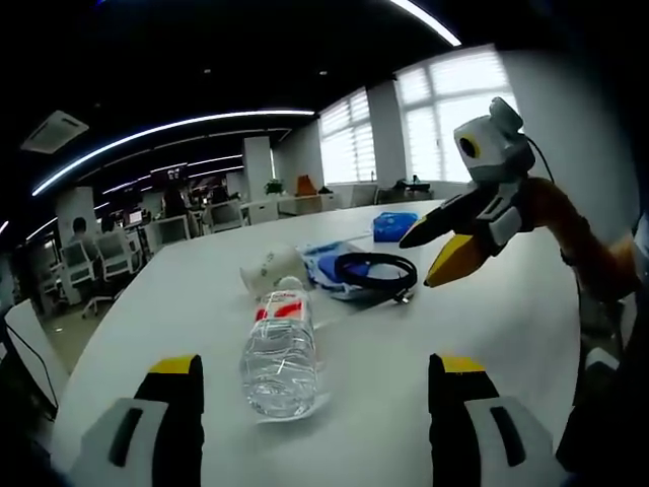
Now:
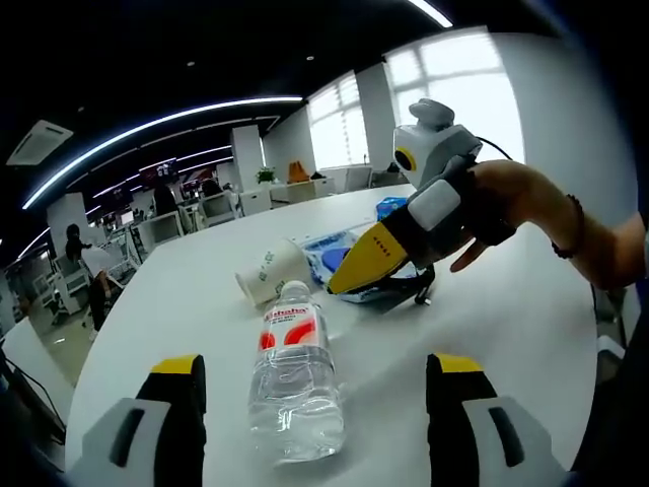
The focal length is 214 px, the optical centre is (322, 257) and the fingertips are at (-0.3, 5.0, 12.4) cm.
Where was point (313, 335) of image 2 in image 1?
[299, 313]
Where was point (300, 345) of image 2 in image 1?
[287, 319]
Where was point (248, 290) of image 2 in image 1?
[250, 284]
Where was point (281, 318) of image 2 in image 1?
[274, 299]
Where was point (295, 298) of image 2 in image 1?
[288, 287]
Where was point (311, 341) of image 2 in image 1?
[297, 317]
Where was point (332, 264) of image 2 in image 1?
[326, 268]
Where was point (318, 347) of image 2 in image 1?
[302, 322]
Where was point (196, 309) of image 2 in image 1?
[200, 300]
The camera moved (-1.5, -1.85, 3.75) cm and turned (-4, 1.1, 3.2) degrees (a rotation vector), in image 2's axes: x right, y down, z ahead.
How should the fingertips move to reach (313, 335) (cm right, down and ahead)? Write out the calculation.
Match in image 1: (299, 313)
Lens distortion: too large to triangulate
Depth ~ 14.1 cm
Right of the camera ~ -0.6 cm
Down from the camera ~ 5.4 cm
From the fingertips = (right, down, depth) - fingertips = (-0.6, 5.4, 14.1) - (-0.3, 5.0, 12.4) = (-0.3, 0.4, 1.7) cm
Is that point where the fingertips would close? no
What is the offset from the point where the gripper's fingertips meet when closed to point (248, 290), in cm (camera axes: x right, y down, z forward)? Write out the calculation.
Match in image 1: (250, 284)
Lens distortion: small
With the camera's turn undone = (250, 284) rotated by (4, -1.1, -3.2) degrees = (247, 273)
Shift in y = 273 - 290 = -17 px
Pixels from centre = 273 - 257 = 16 px
Depth = (focal length * move down - pixels from centre * move ahead) / shift = (214 * (-1.85) - 16 * 3.75) / (-17) = (-395.9 - 60) / (-17) = -455.9 / (-17) = 26.8 cm
Right of the camera ~ -9.7 cm
Down from the camera ~ 4.4 cm
From the fingertips = (right, down, depth) - fingertips = (-9.7, 4.4, 26.8) - (-0.3, 5.0, 12.4) = (-9.4, -0.6, 14.4) cm
Is that point where the fingertips would close? no
